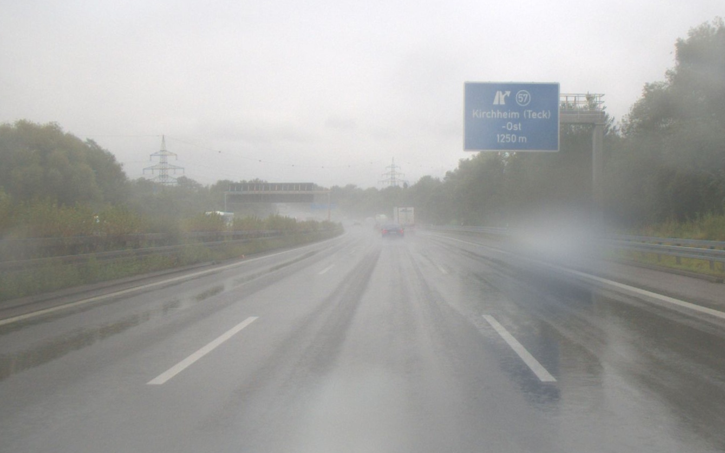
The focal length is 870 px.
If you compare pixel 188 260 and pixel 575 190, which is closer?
pixel 188 260

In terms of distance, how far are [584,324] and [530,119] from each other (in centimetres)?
1151

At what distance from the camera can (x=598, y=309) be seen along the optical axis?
49.0m

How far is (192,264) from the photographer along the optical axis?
102ft

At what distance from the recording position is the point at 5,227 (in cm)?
1831

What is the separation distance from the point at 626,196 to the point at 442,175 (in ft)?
34.5

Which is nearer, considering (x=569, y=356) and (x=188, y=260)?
(x=188, y=260)

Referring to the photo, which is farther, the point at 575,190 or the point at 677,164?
the point at 677,164

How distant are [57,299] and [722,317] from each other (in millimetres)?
12905

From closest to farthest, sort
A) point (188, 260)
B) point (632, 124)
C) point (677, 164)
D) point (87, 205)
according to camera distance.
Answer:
point (87, 205) < point (188, 260) < point (632, 124) < point (677, 164)

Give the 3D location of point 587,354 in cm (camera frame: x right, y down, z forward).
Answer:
(1274, 691, 4895)

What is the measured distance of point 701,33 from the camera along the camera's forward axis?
56.5 m

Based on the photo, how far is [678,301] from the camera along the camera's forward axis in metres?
16.9

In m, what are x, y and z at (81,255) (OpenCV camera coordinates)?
(-6.92, 0.67, 22.10)

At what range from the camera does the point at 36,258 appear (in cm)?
2008

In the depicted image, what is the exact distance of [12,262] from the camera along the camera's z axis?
1771 centimetres

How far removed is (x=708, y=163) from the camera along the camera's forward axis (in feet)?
181

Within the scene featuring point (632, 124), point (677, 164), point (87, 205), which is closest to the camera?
point (87, 205)

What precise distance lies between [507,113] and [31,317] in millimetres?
37866

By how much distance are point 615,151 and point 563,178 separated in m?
3.23

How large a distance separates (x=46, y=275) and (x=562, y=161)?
117 ft

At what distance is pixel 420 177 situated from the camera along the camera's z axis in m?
49.9

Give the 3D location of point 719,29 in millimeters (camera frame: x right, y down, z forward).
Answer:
(24469, -12887, 58406)
